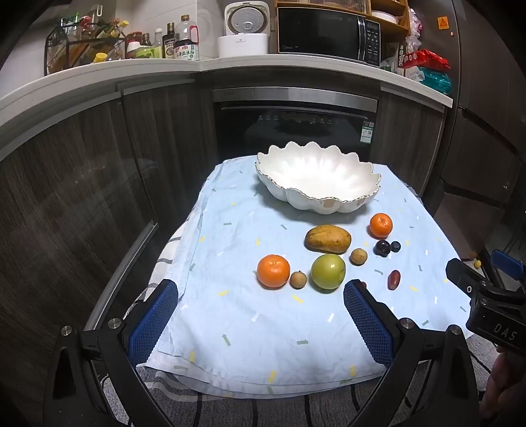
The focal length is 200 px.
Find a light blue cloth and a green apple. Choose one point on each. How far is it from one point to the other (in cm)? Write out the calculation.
Light blue cloth: pixel (263, 322), depth: about 22.6 cm
Green apple: pixel (328, 271), depth: about 23.9 cm
Gap across the image: about 10.0 cm
Depth gap = 23.9 - 22.6 = 1.3 cm
Straight-line distance = sqrt(gap across the image^2 + depth gap^2) = sqrt(10.0^2 + 1.3^2) = 10.1 cm
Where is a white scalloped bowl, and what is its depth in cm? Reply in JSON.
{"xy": [317, 179], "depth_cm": 49.0}
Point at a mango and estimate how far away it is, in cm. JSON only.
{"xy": [328, 238], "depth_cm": 29.9}
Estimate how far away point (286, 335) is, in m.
0.21
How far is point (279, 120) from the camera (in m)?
0.64
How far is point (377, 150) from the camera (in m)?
0.64
